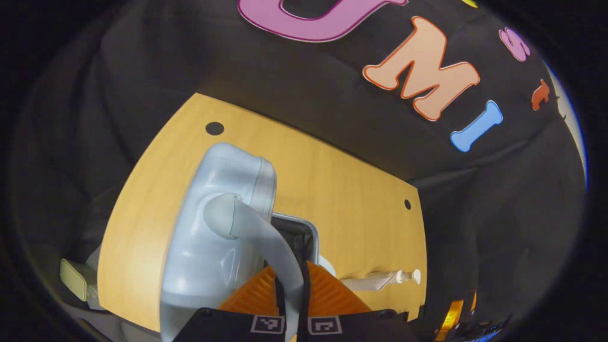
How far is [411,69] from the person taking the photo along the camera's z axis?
371 millimetres

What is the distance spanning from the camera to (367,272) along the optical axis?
0.472m

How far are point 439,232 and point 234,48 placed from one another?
1.243 m

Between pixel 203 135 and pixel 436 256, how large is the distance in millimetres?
1230

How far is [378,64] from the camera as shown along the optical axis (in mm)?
381

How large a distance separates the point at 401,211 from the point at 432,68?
61.5cm

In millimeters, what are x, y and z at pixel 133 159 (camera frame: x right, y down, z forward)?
(-878, -89, 708)

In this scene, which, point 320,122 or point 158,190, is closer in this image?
point 158,190

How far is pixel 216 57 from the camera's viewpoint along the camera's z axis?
387mm

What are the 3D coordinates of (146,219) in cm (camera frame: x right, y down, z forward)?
(-31.3, 10.1, 27.8)

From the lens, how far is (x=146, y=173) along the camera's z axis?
1.060ft

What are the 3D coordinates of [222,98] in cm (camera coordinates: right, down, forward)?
(-24.6, -26.0, 52.1)

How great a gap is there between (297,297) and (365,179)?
2.103 feet

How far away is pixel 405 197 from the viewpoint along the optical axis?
78.2 centimetres

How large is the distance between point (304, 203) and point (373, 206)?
0.915ft

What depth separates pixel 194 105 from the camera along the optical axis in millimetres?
485

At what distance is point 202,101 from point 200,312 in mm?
617

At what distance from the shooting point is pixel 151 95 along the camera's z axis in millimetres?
463

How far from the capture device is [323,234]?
18.62 inches

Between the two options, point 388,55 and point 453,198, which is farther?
point 453,198

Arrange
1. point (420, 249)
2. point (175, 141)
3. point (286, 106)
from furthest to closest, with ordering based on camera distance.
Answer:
1. point (420, 249)
2. point (286, 106)
3. point (175, 141)

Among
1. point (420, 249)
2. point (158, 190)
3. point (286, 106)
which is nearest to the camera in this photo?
point (158, 190)

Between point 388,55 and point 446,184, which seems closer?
point 388,55
